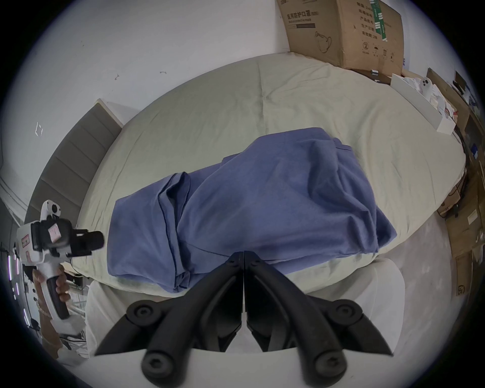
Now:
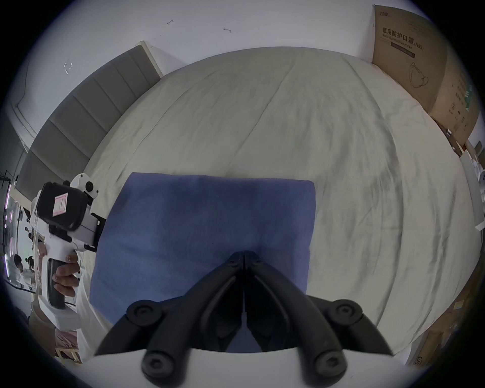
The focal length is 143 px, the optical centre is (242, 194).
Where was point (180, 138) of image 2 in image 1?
[138, 166]
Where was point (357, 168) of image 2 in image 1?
[228, 138]
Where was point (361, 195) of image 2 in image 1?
[229, 151]
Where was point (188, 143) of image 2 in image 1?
[142, 167]
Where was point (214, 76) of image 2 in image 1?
[156, 118]
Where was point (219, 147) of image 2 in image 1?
[157, 162]
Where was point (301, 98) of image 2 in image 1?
[203, 114]
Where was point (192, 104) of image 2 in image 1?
[143, 143]
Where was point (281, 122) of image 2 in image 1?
[187, 135]
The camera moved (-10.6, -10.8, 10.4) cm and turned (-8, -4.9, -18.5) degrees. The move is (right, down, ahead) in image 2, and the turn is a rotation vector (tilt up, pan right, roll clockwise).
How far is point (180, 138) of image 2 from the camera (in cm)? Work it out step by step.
In image 1: (138, 166)
Lens distortion: too large to triangulate
Depth by eye ≈ 22.9 cm
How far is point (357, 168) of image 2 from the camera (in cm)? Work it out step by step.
In image 1: (228, 138)
Lens distortion: too large to triangulate
Depth by eye ≈ 13.7 cm
